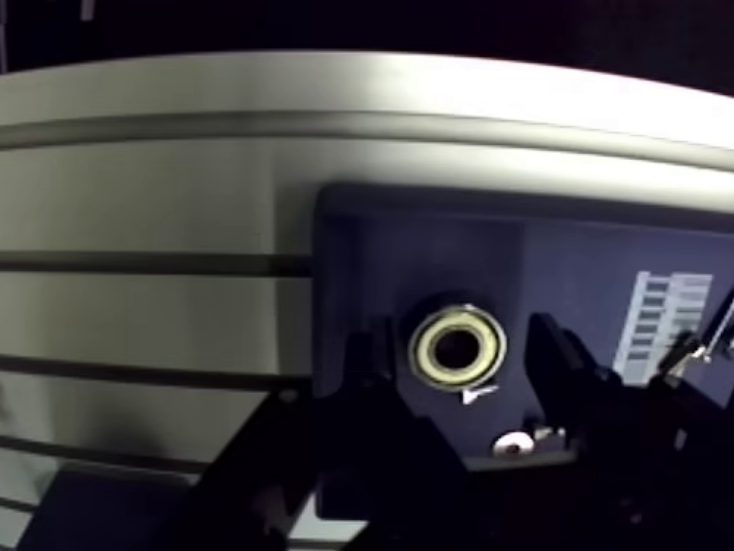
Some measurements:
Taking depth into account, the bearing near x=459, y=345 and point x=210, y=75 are 0.123 m apart.
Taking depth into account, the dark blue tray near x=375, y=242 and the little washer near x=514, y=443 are 0.104 m apart.
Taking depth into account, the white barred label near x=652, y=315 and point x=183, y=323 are 0.180 m apart.
